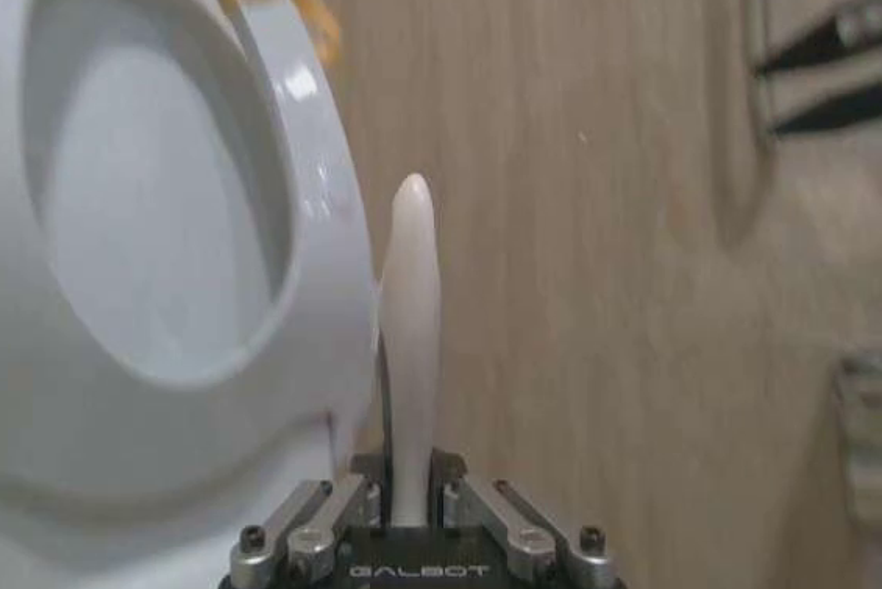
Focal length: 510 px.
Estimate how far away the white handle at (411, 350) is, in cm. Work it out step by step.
Physical size ≈ 2.0 cm
Edge pixels: (384, 350), (439, 350)
Size in the image = 439 - 384 = 55 px
Depth = focal length · physical size / size in the image = 510 · 2.0 / 55 = 18.5 cm
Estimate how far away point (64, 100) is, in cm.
39.9
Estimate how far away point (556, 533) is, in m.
0.134
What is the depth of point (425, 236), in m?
0.182
